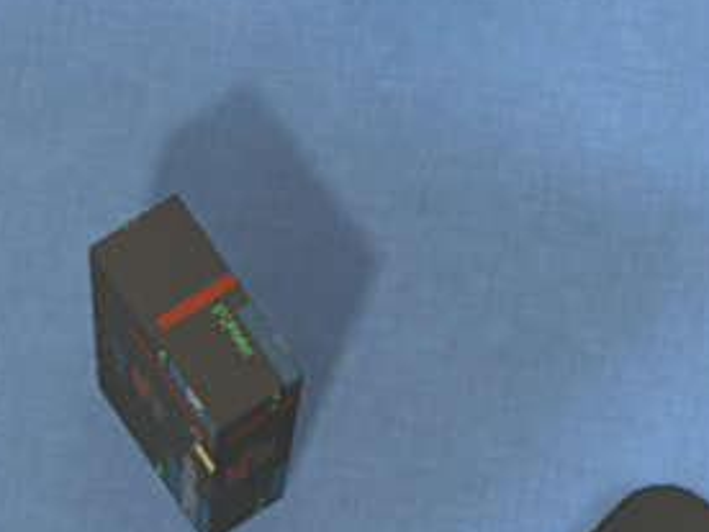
- Between pixel (178,181) and the box at (193,368), which is further from where the shot was taken?
- pixel (178,181)
- Length of the straight line joining the box at (193,368) and pixel (620,361)? No need to be exact.
- roughly 0.3 m
- Check which of pixel (173,415) and pixel (504,160) is farther from the camera.
- pixel (504,160)
- What's the depth to pixel (574,196)? No need to be exact.
- roughly 1.3 m
- What distance separates pixel (229,463) from the camera? No need to be exact.
- roughly 1.1 m
- Could you estimate how far pixel (620,361) is from the camera? No need to be exact.
- roughly 1.2 m
- Distance of pixel (178,181) relative to pixel (229,463)? No need to be exact.
- roughly 0.2 m
